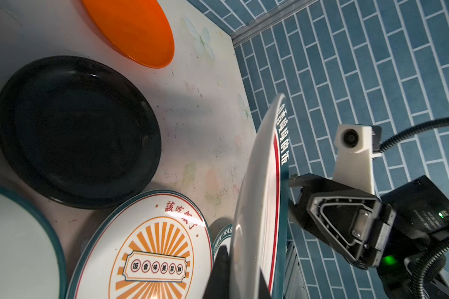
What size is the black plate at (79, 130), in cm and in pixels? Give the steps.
Real size ≈ 14.1 cm
Edges: (35, 189), (121, 74)
Size in the image = √((121 - 35)² + (189 - 74)²) = 144 px
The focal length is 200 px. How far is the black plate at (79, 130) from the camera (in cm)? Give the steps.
Depth = focal length · real size / size in the image = 200 · 14.1 / 144 = 19.6 cm
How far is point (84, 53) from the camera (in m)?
0.231
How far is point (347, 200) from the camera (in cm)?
19.0
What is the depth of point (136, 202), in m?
0.222
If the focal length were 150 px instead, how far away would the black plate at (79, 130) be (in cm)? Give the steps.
Depth = focal length · real size / size in the image = 150 · 14.1 / 144 = 14.7 cm
